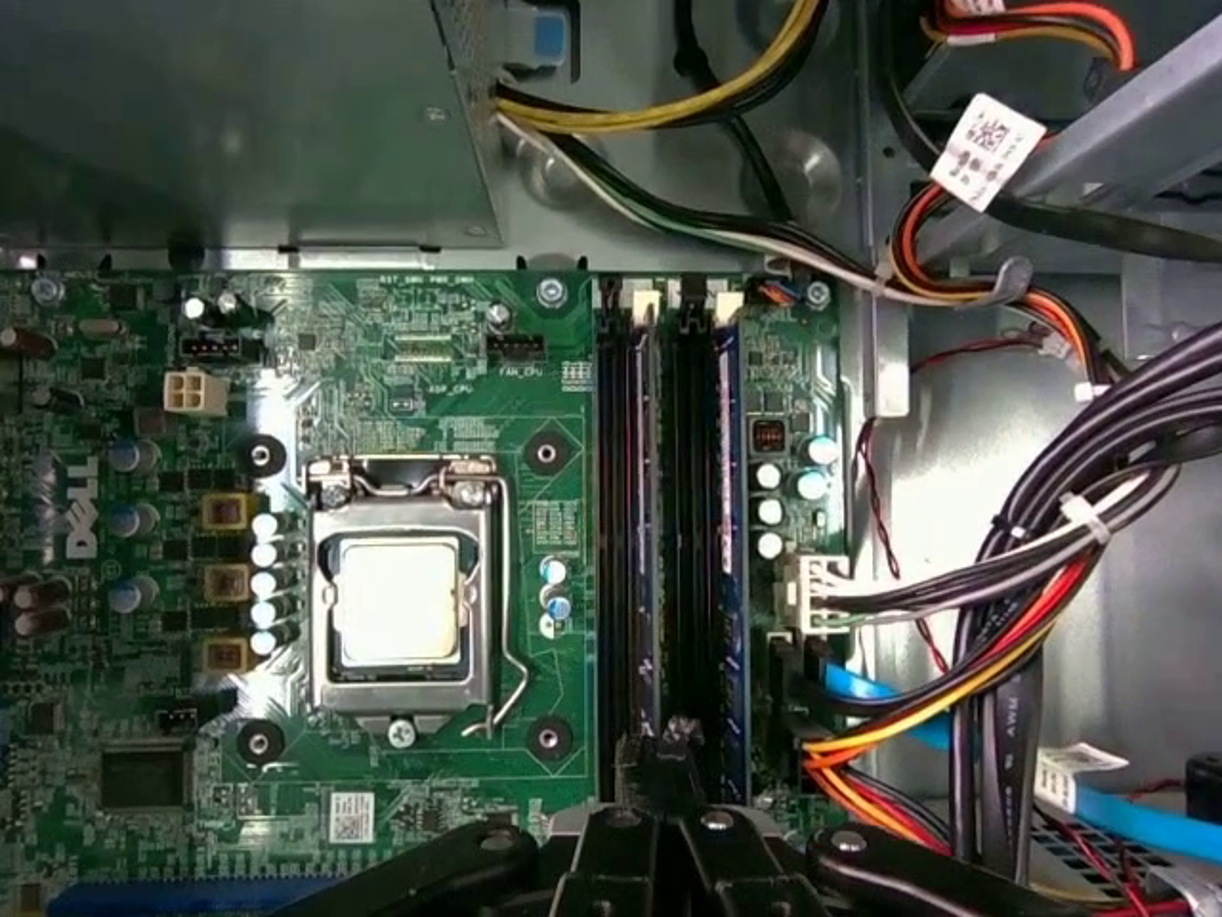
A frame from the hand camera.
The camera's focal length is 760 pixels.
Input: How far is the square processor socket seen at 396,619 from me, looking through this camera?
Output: approximately 19.4 centimetres
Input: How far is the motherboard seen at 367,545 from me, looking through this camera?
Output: approximately 19.5 centimetres
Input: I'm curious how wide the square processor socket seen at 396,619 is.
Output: approximately 3.1 centimetres
